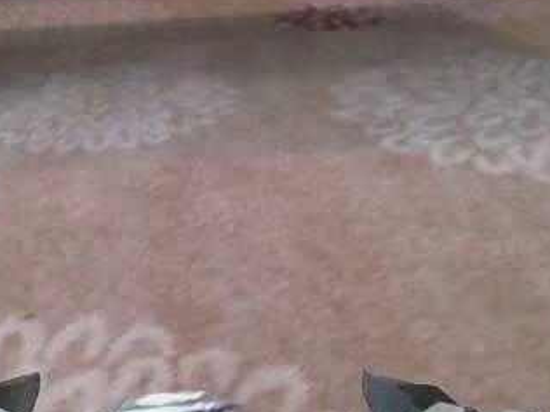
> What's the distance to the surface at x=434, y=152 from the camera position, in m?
0.692m.
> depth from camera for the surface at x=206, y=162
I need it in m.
0.662m.
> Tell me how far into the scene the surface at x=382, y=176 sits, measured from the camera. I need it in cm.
63.9cm.
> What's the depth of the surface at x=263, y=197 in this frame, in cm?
59.7cm.
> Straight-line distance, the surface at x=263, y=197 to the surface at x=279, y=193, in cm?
1.6cm.
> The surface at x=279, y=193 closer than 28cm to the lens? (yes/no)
No.
